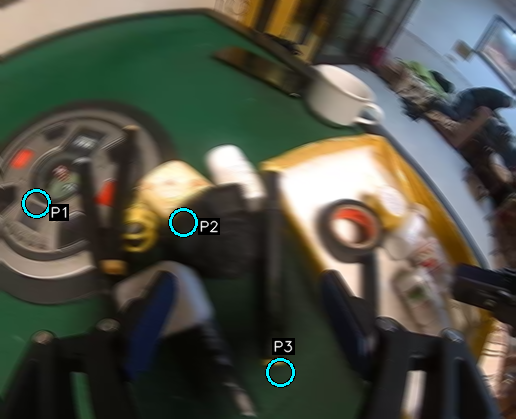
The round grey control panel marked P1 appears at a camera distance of 0.152 m.
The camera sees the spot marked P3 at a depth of 0.154 m.
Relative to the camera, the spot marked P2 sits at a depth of 0.153 m.
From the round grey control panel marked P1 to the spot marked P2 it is 0.143 m.
